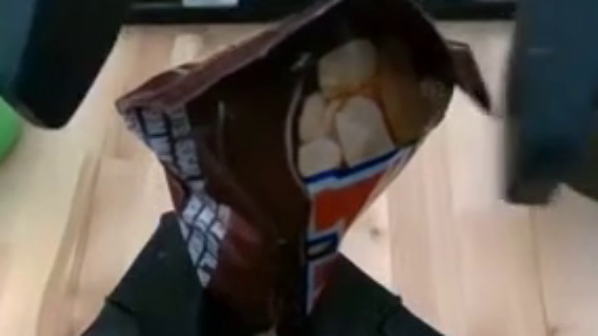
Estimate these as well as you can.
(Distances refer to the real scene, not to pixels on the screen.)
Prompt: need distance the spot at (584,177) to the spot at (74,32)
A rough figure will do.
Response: About 47 centimetres

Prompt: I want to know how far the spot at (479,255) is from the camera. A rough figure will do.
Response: About 48 centimetres

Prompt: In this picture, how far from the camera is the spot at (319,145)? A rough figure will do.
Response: About 6 centimetres

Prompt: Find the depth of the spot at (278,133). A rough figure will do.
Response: About 6 centimetres

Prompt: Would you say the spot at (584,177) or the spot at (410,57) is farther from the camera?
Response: The spot at (584,177)

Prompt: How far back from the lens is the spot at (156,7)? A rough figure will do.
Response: About 60 centimetres

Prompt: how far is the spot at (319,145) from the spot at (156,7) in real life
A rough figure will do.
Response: About 58 centimetres

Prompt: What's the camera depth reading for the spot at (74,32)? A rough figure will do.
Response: About 7 centimetres

